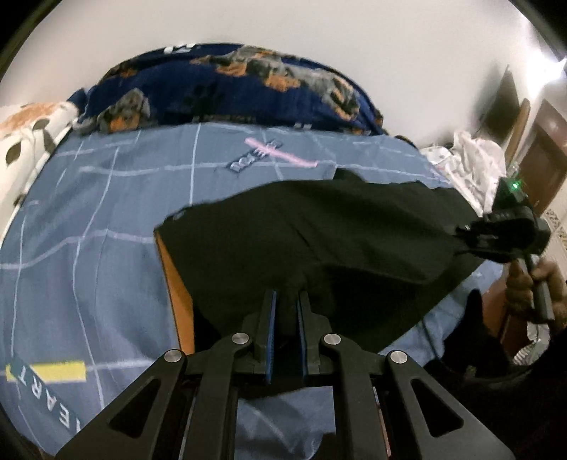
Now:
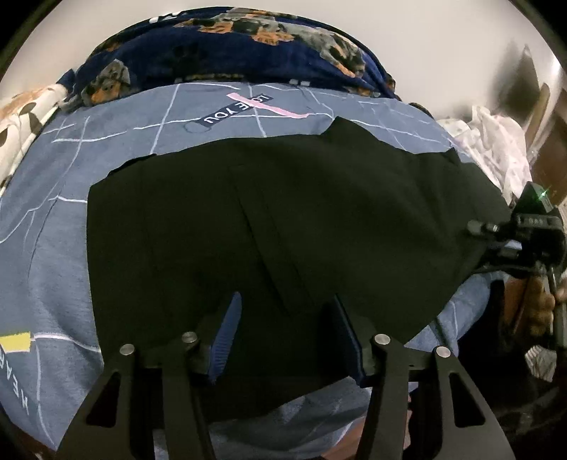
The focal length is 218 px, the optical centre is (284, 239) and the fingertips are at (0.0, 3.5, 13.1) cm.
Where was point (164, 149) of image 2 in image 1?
[204, 193]
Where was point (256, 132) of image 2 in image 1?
[277, 179]
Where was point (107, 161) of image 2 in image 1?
[148, 199]
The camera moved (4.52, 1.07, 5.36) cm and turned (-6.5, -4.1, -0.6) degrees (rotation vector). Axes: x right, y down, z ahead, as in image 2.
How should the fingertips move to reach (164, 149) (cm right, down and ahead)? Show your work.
Match in image 1: (204, 193)
Lens distortion: too large to triangulate
Depth: about 18.6 cm
Right of the camera: about -12.4 cm
Down from the camera: about -9.3 cm
From the fingertips = (right, down, depth) - fingertips = (-12.4, -9.3, 18.6) - (0.0, 3.5, 13.1) = (-12.4, -12.8, 5.5) cm
Would the fingertips close on that exact spot? no
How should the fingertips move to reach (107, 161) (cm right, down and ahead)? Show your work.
Match in image 1: (148, 199)
Lens distortion: too large to triangulate
Depth: about 15.9 cm
Right of the camera: about -18.3 cm
Down from the camera: about -8.1 cm
From the fingertips = (right, down, depth) - fingertips = (-18.3, -8.1, 15.9) - (0.0, 3.5, 13.1) = (-18.3, -11.6, 2.8) cm
Would the fingertips close on that exact spot? no
